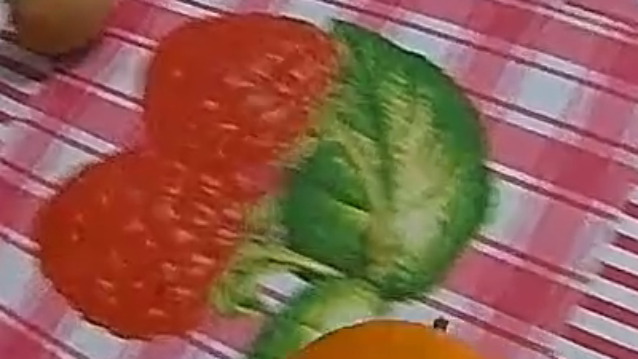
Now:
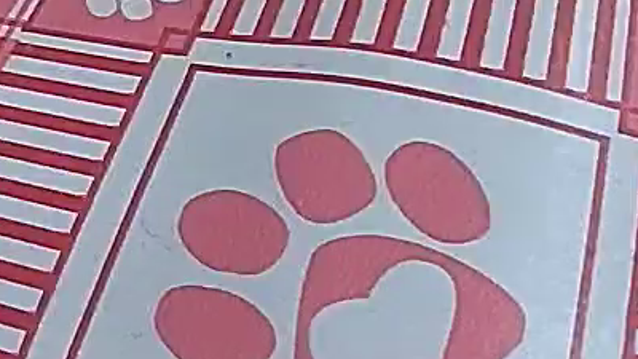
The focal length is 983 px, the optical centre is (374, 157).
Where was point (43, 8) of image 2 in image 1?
out of view
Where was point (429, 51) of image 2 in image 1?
out of view
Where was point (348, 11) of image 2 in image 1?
out of view
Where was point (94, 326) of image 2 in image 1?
out of view
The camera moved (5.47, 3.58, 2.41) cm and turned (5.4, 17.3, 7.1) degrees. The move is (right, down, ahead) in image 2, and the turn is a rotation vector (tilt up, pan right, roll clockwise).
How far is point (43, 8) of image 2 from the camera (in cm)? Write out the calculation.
Match in image 1: out of view, so can't triangulate
Estimated depth ~ 15.9 cm
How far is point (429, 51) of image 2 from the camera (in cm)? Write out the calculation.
Match in image 1: out of view, so can't triangulate
Estimated depth ~ 15.1 cm
